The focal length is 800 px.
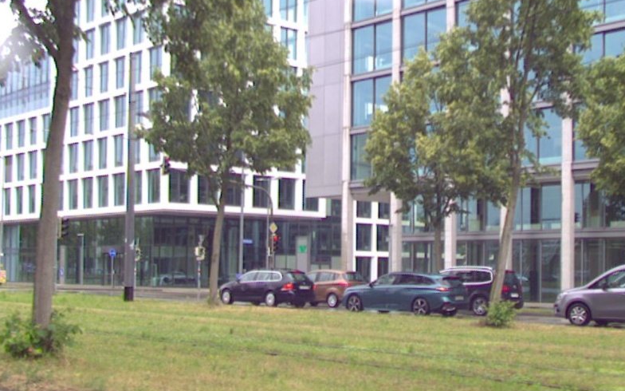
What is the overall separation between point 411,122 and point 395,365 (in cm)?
2647

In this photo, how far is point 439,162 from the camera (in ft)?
102

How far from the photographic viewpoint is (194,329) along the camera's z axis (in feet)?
52.8

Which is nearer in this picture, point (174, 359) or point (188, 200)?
point (174, 359)

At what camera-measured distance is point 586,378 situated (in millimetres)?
9046

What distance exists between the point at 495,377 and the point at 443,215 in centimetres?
2470

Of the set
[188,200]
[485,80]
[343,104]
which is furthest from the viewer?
[188,200]

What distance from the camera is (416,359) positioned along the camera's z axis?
35.2ft

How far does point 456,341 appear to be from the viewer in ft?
45.4

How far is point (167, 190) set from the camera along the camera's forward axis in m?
67.3

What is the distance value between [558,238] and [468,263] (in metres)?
6.21

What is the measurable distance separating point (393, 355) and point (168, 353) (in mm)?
3416

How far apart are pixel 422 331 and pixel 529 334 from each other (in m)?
2.22

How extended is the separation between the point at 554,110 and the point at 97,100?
62.1 meters

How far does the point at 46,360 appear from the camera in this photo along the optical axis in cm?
961

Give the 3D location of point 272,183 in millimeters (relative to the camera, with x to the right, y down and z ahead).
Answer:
(-3576, -982, 72865)

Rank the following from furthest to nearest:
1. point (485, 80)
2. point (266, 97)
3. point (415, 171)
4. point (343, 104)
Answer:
point (343, 104) > point (415, 171) > point (266, 97) > point (485, 80)

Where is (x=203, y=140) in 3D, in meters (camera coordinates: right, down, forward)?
(-3.51, -1.70, 26.16)

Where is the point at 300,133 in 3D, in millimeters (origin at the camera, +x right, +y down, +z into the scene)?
(-365, -1821, 24628)

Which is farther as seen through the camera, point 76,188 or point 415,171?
point 76,188

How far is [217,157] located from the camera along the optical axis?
25712 millimetres

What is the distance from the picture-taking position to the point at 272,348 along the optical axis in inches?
484

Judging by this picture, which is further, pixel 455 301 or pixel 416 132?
pixel 416 132
